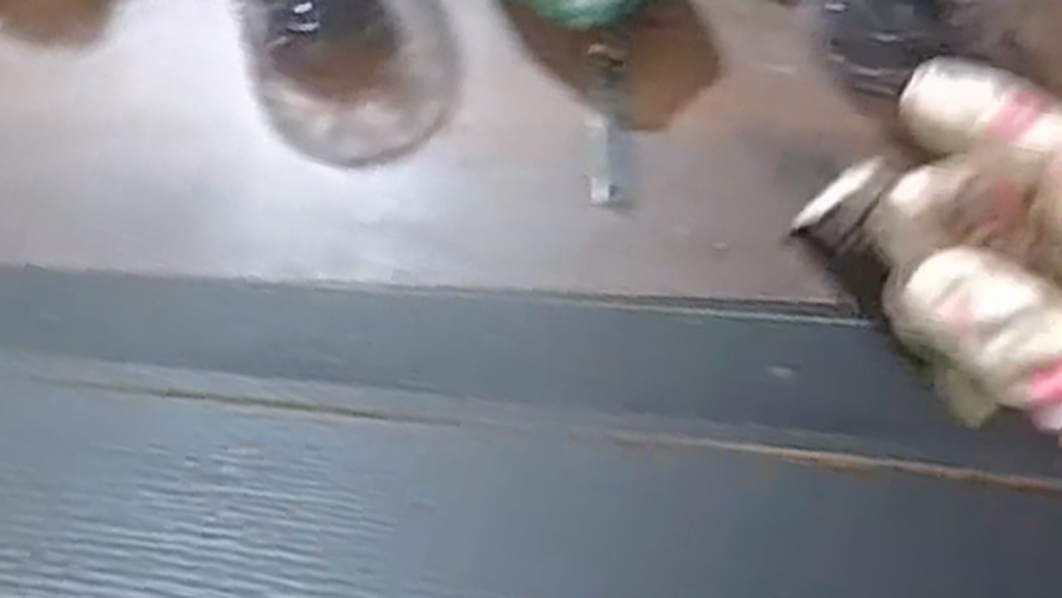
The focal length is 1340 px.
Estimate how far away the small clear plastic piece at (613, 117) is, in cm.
67.0
